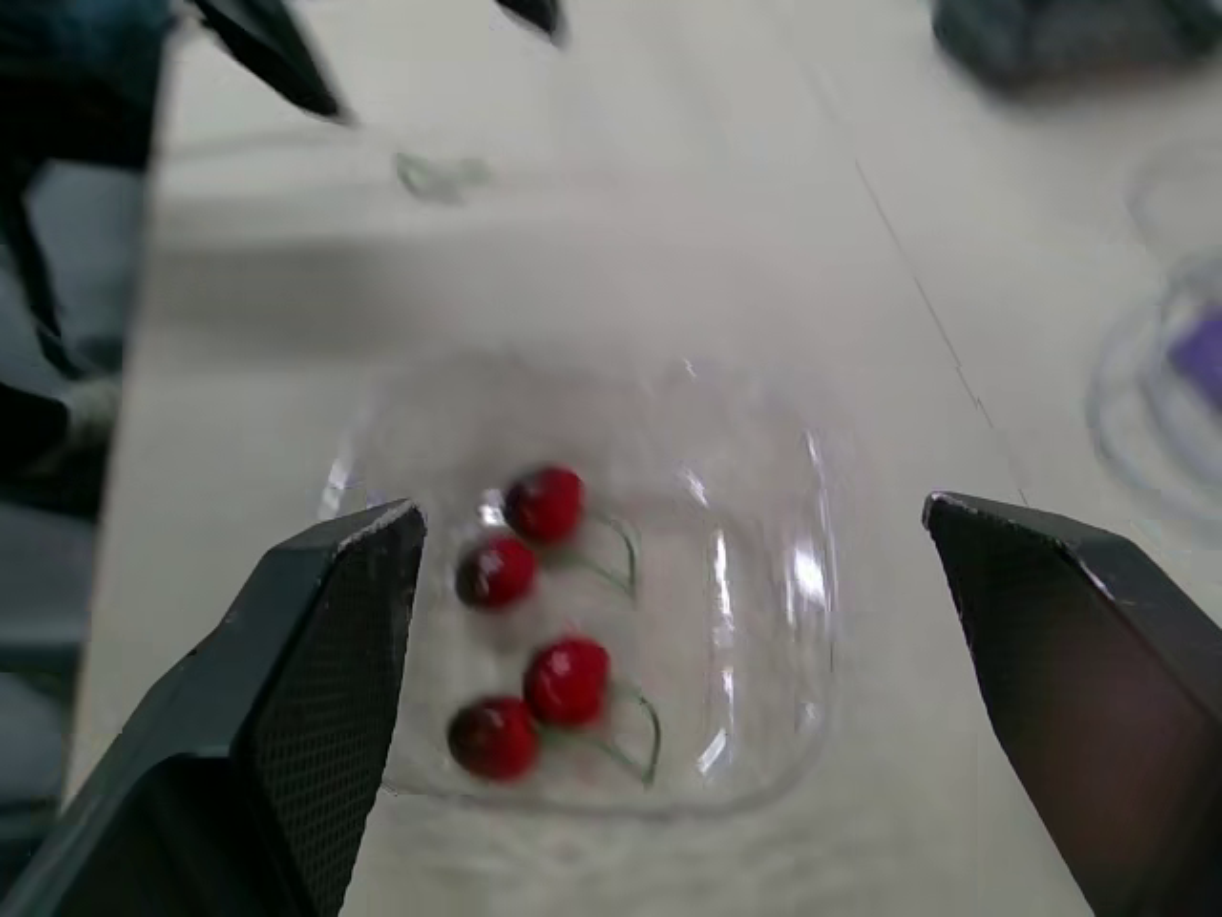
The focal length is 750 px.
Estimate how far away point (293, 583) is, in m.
0.07
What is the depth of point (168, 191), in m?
0.39
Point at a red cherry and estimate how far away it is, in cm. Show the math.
Location: (493, 740)
Opposite edges: (447, 739), (537, 739)
Span in pixels = 537 - 447 = 90 px
True span: about 3.0 cm
Depth = focal length * true span / span in pixels = 750 * 3.0 / 90 = 25.0 cm
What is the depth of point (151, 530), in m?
0.30
